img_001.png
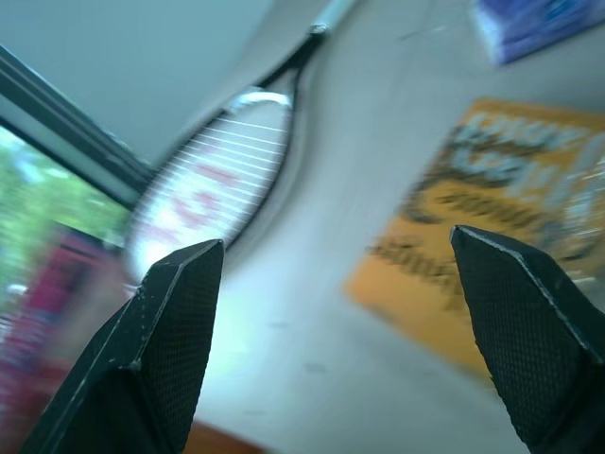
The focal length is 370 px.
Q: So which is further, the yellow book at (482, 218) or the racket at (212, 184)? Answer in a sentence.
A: It would be the racket.
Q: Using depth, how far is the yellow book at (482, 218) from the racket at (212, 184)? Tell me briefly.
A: roughly 288 millimetres
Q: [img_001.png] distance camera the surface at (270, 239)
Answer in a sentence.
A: The depth is 364 millimetres.
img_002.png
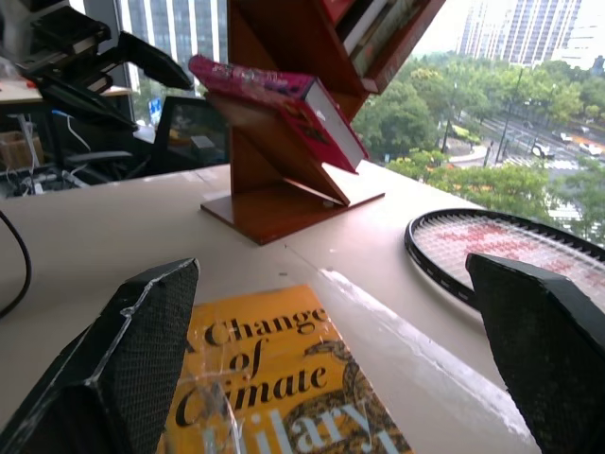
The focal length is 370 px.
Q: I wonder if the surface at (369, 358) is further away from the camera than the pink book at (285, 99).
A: No.
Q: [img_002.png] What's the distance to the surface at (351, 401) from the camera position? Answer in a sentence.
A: The surface at (351, 401) sits about 252 millimetres away.
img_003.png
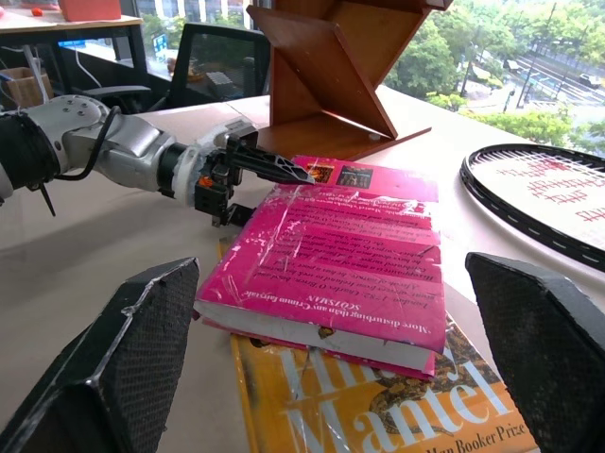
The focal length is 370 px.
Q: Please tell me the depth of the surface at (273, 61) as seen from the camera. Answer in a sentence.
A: The surface at (273, 61) sits about 534 millimetres away.
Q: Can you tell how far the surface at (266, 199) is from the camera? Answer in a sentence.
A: It's roughly 336 millimetres from the lens.
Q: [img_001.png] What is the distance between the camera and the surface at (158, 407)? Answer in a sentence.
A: I'd say 63 millimetres.
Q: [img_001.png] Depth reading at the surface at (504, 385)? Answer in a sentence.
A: The camera is 79 millimetres from the surface at (504, 385).
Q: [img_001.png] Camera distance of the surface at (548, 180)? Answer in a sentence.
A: It's about 255 millimetres away.
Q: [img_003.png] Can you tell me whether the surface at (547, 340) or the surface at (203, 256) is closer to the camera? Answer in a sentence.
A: The surface at (547, 340) is closer to the camera.
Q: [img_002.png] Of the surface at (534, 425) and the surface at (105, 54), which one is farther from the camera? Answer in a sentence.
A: The surface at (105, 54) is the farther one.
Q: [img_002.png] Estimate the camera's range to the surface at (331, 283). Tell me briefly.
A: About 408 millimetres.
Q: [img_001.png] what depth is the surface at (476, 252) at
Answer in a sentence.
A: The camera is 92 millimetres from the surface at (476, 252).
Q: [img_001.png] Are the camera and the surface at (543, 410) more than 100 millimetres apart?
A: No.
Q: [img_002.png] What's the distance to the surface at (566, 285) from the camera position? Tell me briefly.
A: 72 millimetres.
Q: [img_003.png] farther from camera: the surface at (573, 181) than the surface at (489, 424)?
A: Yes.
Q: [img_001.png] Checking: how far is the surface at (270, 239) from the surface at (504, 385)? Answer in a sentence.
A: The distance is about 296 millimetres.
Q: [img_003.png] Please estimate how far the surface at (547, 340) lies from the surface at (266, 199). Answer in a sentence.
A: My estimate is 282 millimetres.
